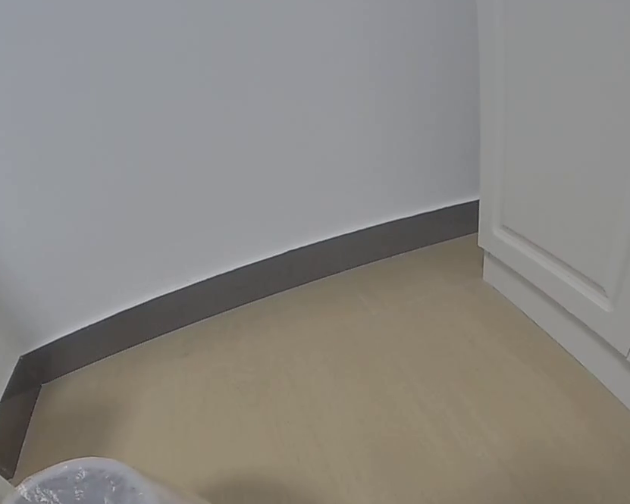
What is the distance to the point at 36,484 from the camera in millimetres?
278

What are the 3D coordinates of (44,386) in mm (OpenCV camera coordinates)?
(-674, 281, 829)

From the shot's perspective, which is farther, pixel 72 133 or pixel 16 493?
pixel 72 133

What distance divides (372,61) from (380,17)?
89 millimetres

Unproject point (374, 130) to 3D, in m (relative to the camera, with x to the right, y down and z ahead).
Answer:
(0.123, -0.262, 0.858)

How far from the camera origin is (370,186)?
906 mm

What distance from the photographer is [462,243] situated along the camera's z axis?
0.997 m

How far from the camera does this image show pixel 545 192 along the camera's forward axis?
0.566 metres

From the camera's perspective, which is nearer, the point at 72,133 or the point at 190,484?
the point at 190,484

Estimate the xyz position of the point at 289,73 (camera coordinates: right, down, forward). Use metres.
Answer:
(-0.051, -0.345, 0.770)

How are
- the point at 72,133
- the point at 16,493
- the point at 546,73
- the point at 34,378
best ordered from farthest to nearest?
the point at 34,378 → the point at 72,133 → the point at 546,73 → the point at 16,493

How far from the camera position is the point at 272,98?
2.562 ft

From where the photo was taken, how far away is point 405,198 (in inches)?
37.00

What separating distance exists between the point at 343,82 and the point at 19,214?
2.239 feet

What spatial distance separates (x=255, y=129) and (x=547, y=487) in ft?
2.584

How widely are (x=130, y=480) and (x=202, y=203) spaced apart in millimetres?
627

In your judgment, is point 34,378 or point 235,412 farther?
point 34,378

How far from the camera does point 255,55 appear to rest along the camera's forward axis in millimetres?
742

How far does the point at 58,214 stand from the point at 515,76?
0.838 metres

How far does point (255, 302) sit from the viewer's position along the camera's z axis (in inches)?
36.68

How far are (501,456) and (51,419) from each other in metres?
0.881

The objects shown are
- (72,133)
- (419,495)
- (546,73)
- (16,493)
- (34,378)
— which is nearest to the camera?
(16,493)

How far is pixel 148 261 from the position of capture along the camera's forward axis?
32.69 inches
